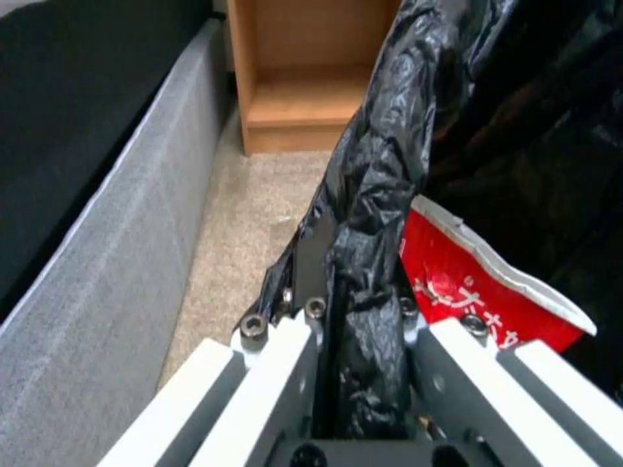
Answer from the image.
Could you estimate how much farther the surface at (224, 149) is from the camera than the surface at (27, 305)? In cm, please.
Answer:
~52.5 cm.
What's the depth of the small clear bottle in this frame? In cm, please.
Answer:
Not in view.
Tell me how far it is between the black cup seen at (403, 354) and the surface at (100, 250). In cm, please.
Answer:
Black cup not found.
Along the viewing direction, how far away is the red snack packet? In cm, please.
Answer:
~23.1 cm.
